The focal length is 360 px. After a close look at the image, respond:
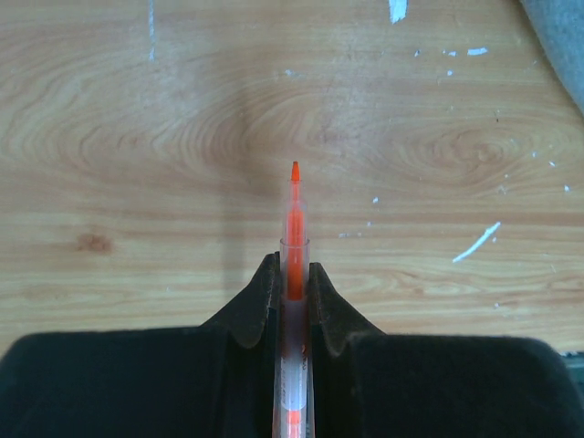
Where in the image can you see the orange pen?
(294, 214)

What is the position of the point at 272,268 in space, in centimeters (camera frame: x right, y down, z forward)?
(-0.9, 1.7, 13.1)

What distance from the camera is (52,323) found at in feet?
0.660

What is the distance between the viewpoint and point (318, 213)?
18.3 centimetres

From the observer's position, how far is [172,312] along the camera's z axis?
0.208 metres

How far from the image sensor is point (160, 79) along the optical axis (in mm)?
141

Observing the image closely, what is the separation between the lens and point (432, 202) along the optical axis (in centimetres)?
18.9

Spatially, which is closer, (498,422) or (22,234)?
(498,422)

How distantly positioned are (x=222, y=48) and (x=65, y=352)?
132 millimetres

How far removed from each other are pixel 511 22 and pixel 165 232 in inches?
7.11

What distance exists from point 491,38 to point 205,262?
0.169 metres

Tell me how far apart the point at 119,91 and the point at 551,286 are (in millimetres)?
277

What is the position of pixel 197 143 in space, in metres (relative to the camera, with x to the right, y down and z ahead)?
(-0.044, -0.035, 0.157)

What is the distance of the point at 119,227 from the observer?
174 mm

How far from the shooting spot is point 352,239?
19.5 cm

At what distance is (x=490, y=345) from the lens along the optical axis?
0.033 meters

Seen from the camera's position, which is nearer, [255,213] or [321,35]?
[321,35]
